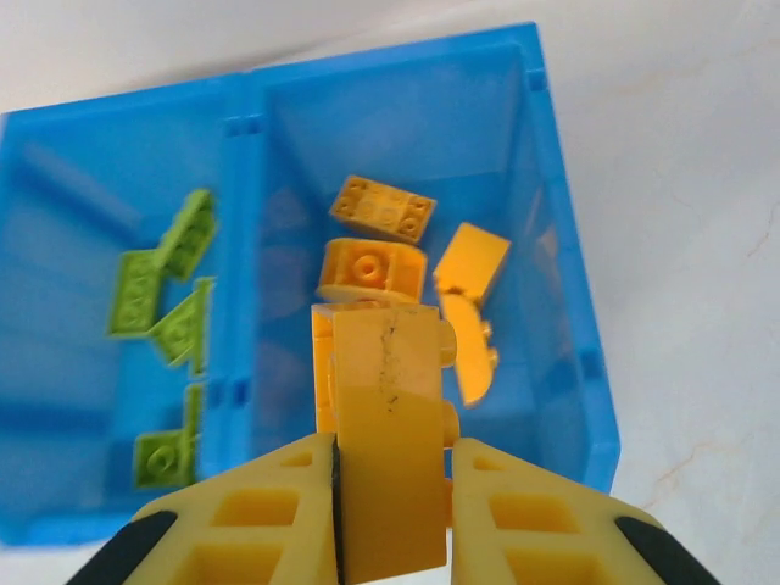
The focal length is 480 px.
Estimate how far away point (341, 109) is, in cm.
26.9
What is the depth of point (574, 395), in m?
0.195
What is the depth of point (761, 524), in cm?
24.8
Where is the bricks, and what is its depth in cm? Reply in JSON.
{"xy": [384, 211], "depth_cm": 31.4}
